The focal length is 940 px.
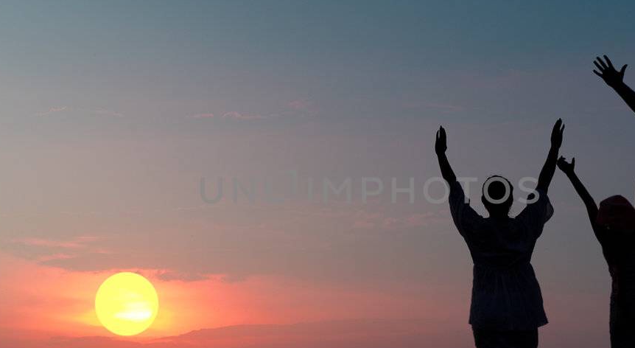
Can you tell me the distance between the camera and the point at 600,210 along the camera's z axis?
7754 mm

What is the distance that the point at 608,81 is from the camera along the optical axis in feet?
21.1

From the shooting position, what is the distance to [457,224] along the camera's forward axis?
24.5ft

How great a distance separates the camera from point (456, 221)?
748 centimetres

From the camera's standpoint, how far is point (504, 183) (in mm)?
7517
